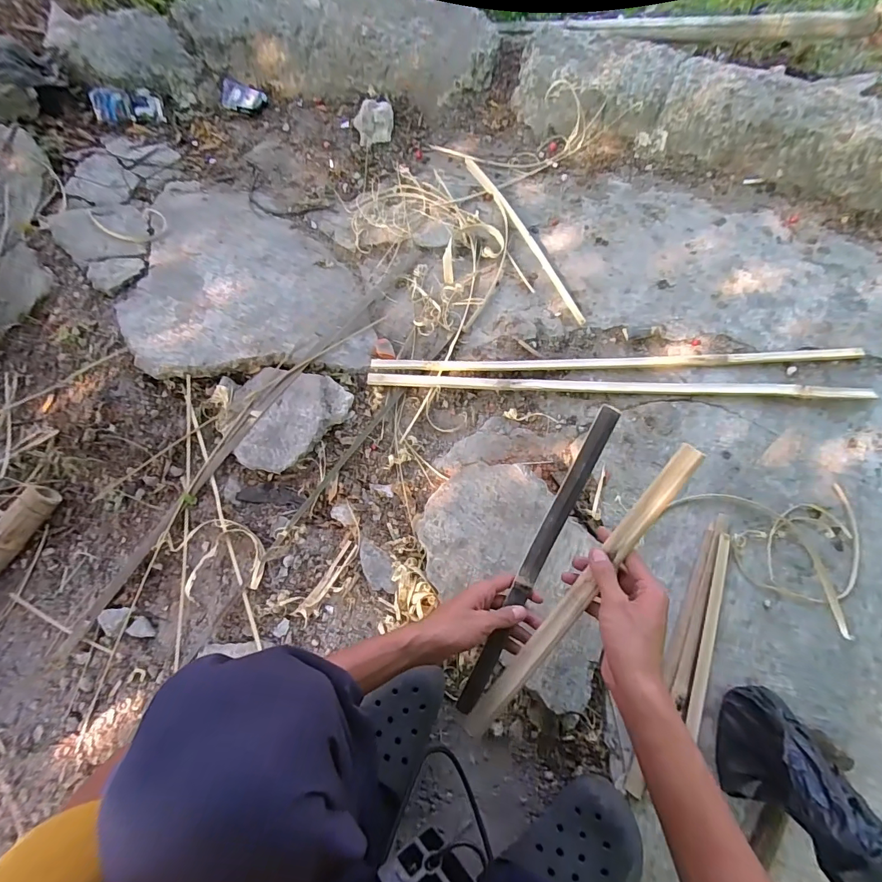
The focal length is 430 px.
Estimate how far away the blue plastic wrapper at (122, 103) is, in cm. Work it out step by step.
Endpoints: (91, 106), (163, 106)
Actual span ≈ 17.4 cm
Span in pixels = 163 − 91 = 72 px
Depth = focal length × actual span ÷ span in pixels = 430 × 17.4 ÷ 72 = 103.9 cm
